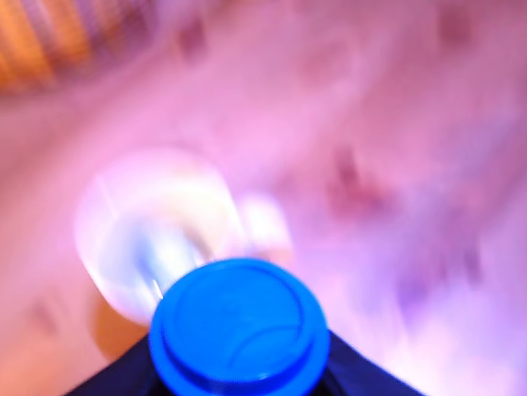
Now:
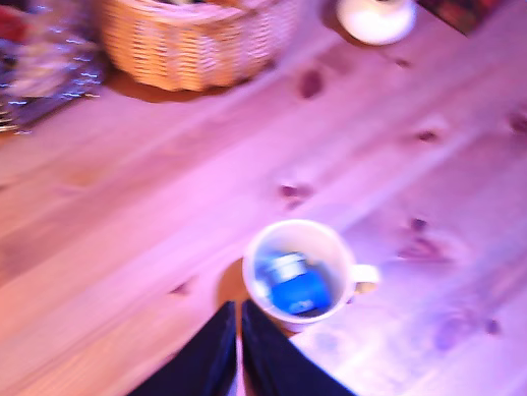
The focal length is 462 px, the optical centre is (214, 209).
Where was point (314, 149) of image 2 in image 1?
[205, 115]
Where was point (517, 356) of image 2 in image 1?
[512, 302]
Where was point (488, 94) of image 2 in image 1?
[398, 16]
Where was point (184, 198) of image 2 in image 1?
[49, 202]
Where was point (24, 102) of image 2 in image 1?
out of view
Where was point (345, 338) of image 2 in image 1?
hidden
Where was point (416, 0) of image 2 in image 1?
out of view
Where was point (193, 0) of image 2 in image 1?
out of view
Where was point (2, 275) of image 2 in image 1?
out of view
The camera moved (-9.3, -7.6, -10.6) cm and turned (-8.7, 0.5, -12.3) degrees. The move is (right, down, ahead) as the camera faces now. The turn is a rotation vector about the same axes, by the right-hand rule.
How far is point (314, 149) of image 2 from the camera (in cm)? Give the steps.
Match in image 1: (205, 115)
Lens distortion: small
Corrected for the turn = (205, 115) rotated by (8.7, -0.5, 12.3) degrees = (229, 39)
Parallax in y = 39 - 149 = -110 px
Pixels from centre = 39 - 209 = -170 px
Depth = (focal length * move down - pixels from centre * move ahead) / parallax = (462 * (-7.6) - (-170) * (-10.6)) / (-110) = (-3511.2 - 1802) / (-110) = -5313.2 / (-110) = 48.3 cm
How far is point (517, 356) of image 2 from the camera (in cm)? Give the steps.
Match in image 1: (512, 302)
Lens distortion: small
Corrected for the turn = (512, 302) rotated by (8.7, -0.5, 12.3) degrees = (480, 289)
Parallax in y = 289 - 356 = -67 px
Pixels from centre = 289 - 209 = 80 px
Depth = (focal length * move down - pixels from centre * move ahead) / parallax = (462 * (-7.6) - 80 * (-10.6)) / (-67) = (-3511.2 - (-848)) / (-67) = -2663.2 / (-67) = 39.7 cm
